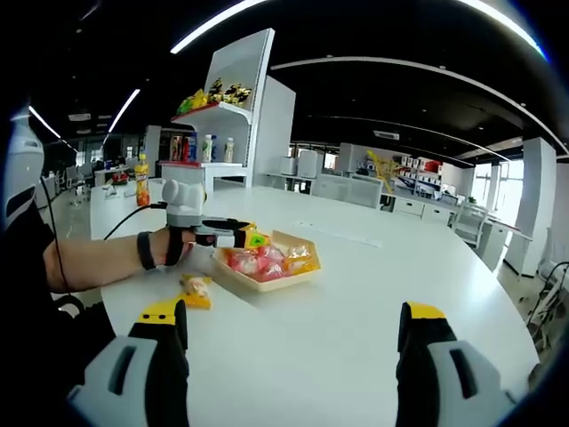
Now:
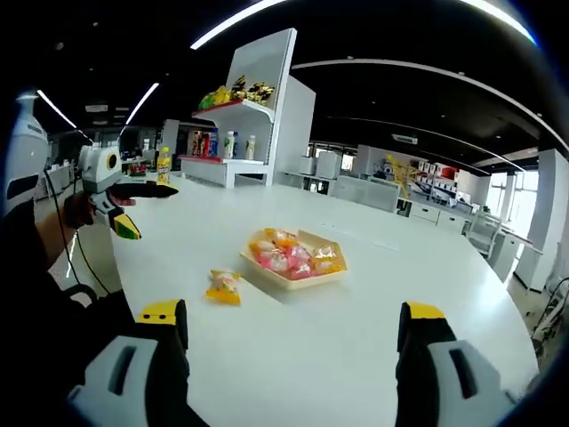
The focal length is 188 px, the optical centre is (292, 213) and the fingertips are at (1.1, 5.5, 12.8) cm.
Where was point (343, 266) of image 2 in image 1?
[316, 265]
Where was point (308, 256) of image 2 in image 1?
[281, 257]
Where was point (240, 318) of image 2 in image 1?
[212, 321]
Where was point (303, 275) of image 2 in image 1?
[274, 276]
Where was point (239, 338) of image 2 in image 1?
[209, 342]
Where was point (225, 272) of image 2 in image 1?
[195, 277]
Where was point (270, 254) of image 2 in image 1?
[241, 257]
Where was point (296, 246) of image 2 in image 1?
[269, 247]
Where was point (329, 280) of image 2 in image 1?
[301, 280]
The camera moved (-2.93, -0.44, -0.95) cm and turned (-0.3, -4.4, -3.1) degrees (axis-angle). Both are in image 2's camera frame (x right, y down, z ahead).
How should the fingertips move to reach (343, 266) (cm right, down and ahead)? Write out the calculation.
Same point in image 1: (316, 265)
Lens distortion: too large to triangulate
Depth by eye ≈ 32.0 cm
Right of the camera ≈ 9.2 cm
Down from the camera ≈ 9.5 cm
Offset = (right, down, depth) − fingertips = (9.2, 9.5, 32.0) − (1.1, 5.5, 12.8) = (8.1, 4.0, 19.2) cm
If I closed now, would that point be between the fingertips? no
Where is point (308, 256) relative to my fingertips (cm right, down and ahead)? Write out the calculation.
Same point in image 1: (281, 257)
Lens distortion: small
Corrected for the turn = (281, 257) rotated by (0.3, 4.4, 3.1) degrees = (293, 256)
Disparity in x = 293 − 308 = -15 px
Pixels from centre = 293 − 292 = 1 px
Depth = (focal length × move right − pixels from centre × move ahead) / disparity = (188 × (-2.93) − 1 × (-0.95)) / (-15) = (-550.84 − (-0.95)) / (-15) = -549.89 / (-15) = 36.7 cm
Right of the camera = (x − centre x) × depth / focal length = (308 − 292) × 36.7 / 188 = 3.1 cm
Down from the camera = (y − centre y) × depth / focal length = (256 − 213) × 36.7 / 188 = 8.4 cm
Offset = (right, down, depth) − fingertips = (3.1, 8.4, 36.7) − (1.1, 5.5, 12.8) = (2.0, 2.9, 23.9) cm
If I closed now, would that point be between the fingertips? no
